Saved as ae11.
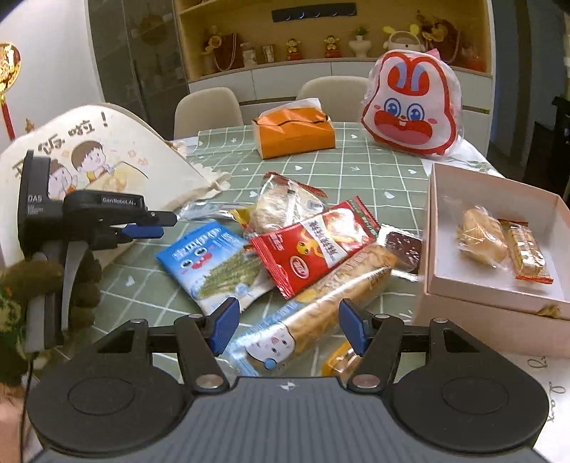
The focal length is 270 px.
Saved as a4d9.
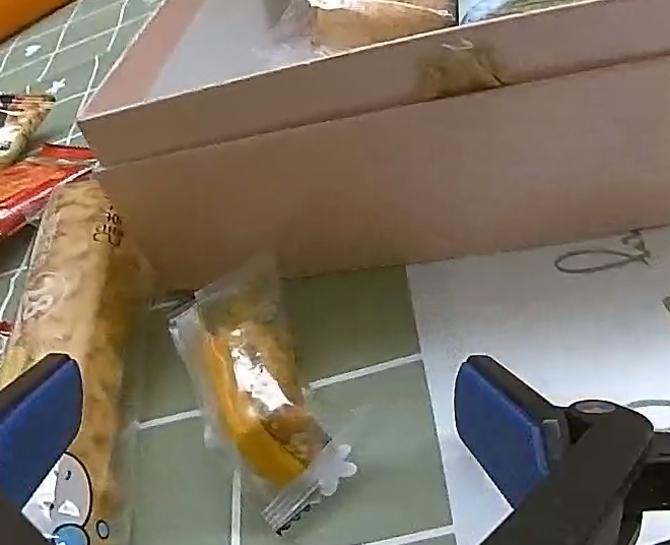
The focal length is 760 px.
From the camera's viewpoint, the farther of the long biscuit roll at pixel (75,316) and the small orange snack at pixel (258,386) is the long biscuit roll.
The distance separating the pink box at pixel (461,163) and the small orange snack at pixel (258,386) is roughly 74 millimetres.
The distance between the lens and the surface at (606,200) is 186 millimetres.
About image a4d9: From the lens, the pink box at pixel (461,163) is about 186 millimetres away.
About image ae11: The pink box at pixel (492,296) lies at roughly 134 millimetres from the camera.
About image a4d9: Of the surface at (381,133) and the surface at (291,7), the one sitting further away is the surface at (291,7).
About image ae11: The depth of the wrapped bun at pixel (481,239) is 210 millimetres.
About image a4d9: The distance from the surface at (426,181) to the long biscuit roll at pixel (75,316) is 100 millimetres.
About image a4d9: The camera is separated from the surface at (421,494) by 160 millimetres.
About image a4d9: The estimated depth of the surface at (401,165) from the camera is 189 millimetres.
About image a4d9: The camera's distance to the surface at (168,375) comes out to 211 millimetres.
